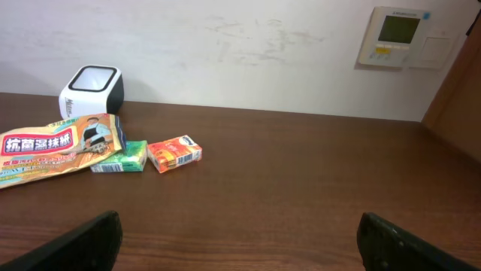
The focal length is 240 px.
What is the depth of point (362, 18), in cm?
56.3
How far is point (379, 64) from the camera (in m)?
0.619
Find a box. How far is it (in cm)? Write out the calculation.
Location: (173, 153)
Opposite edges: (151, 160), (197, 144)
Size in the image = √((197 - 151)² + (160 - 144)²) = 49 px
Actual size ≈ 7.7 cm
Distance = focal length × actual size / size in the image = 240 × 7.7 / 49 = 37.7 cm
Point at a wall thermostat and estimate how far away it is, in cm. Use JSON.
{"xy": [398, 25], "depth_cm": 57.5}
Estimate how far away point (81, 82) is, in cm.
49.2
